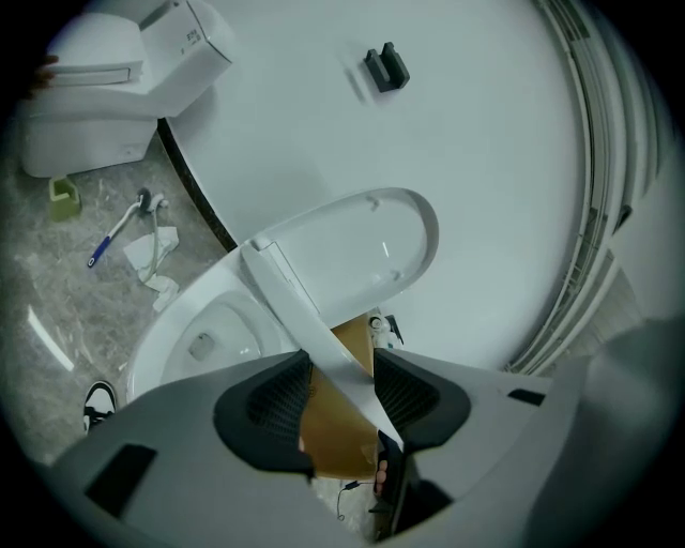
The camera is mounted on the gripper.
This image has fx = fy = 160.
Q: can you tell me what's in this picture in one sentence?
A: a fisheye view of a bathroom with a white toilet with its lid up, a blue-handled brush on a grey floor, and a gripper with black ridged fingers in the foreground.
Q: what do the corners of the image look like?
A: dark, almost black
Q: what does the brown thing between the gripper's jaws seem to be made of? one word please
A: cardboard
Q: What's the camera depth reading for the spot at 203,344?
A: 43.9 centimeters.
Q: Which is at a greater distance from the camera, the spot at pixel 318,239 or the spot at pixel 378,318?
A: The spot at pixel 378,318.
